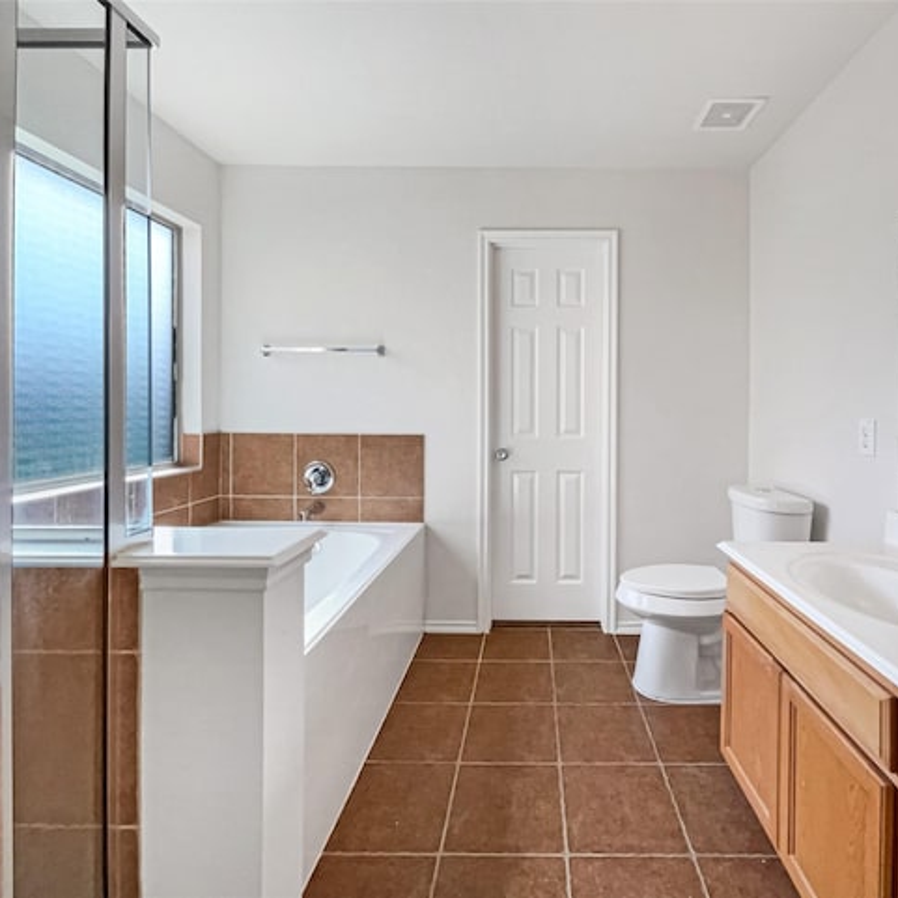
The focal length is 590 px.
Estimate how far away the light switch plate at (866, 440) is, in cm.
192.7
